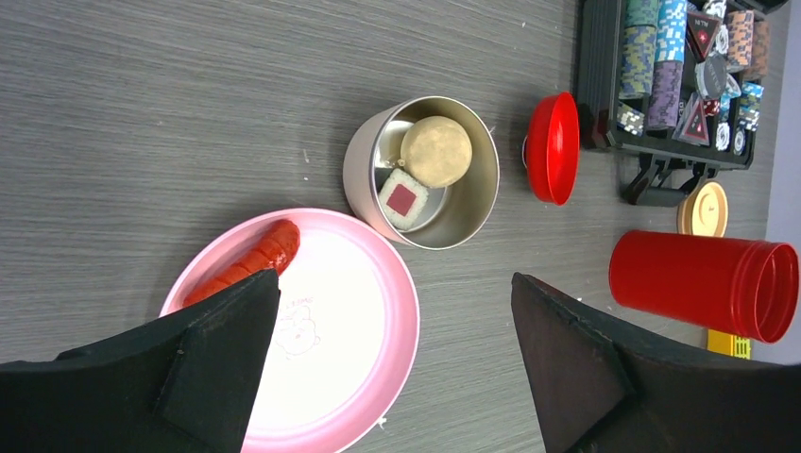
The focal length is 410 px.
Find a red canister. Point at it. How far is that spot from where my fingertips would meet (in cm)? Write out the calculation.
Where the fingertips would meet: at (393, 278), depth ≈ 14.9 cm
Red canister: at (713, 282), depth ≈ 42.0 cm
Forward = object depth − fingertip depth = 42.0 − 14.9 = 27.1 cm
Right of the fingertips ≈ 32.9 cm
Down from the fingertips ≈ 3.8 cm
Straight-line distance = √(forward² + right² + down²) = √(27.1² + 32.9² + 3.8²) = 42.8 cm
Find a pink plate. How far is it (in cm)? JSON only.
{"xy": [343, 344], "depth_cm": 34.4}
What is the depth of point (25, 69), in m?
0.236
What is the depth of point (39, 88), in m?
0.240
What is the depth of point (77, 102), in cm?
24.9
